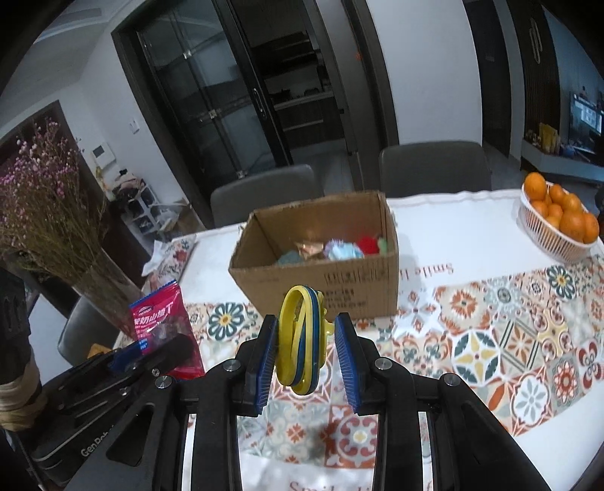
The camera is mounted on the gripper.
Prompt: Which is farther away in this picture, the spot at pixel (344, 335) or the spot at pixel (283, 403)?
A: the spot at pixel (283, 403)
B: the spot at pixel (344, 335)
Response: A: the spot at pixel (283, 403)

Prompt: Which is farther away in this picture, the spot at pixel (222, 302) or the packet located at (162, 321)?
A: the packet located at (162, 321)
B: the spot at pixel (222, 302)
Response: B: the spot at pixel (222, 302)

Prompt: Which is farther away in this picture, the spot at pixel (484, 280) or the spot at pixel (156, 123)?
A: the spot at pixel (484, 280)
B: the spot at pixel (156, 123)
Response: B: the spot at pixel (156, 123)

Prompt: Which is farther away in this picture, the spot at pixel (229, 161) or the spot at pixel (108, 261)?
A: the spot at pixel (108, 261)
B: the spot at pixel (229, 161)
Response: B: the spot at pixel (229, 161)

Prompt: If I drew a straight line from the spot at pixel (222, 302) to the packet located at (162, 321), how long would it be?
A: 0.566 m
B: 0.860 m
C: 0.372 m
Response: C: 0.372 m

